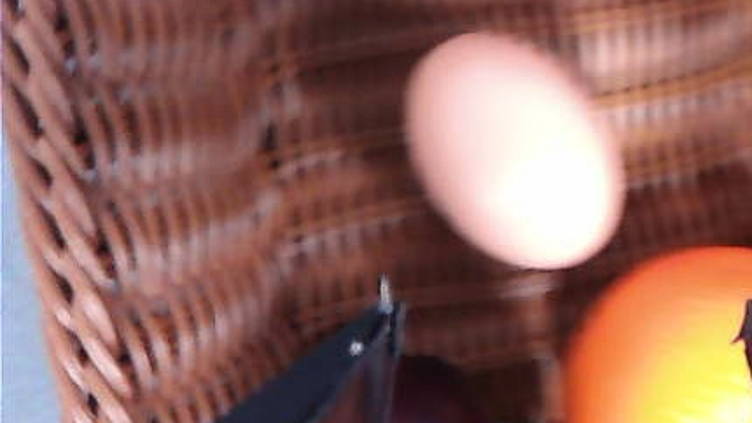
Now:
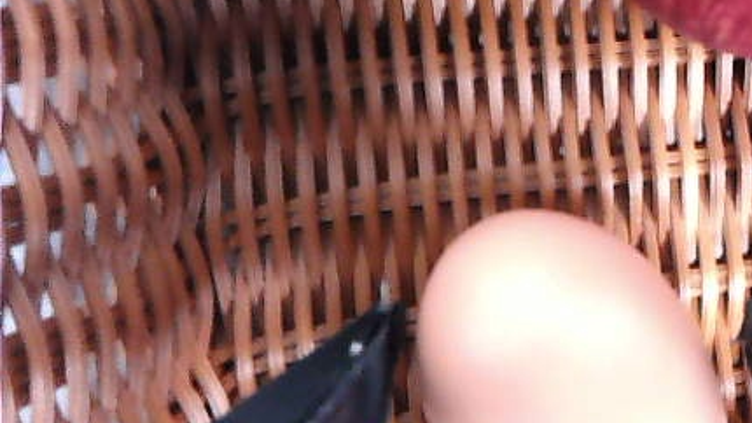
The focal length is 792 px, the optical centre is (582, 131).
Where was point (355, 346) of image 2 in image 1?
on the gripper
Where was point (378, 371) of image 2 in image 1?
on the gripper
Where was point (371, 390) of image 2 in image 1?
on the gripper
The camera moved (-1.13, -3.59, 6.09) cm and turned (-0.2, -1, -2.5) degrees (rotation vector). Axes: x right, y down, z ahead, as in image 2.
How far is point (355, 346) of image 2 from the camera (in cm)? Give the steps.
Same point in image 1: it moves with the camera, so can't triangulate
Estimated depth ≈ 10.6 cm
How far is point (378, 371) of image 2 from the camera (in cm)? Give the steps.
Same point in image 1: it moves with the camera, so can't triangulate
Estimated depth ≈ 10.9 cm
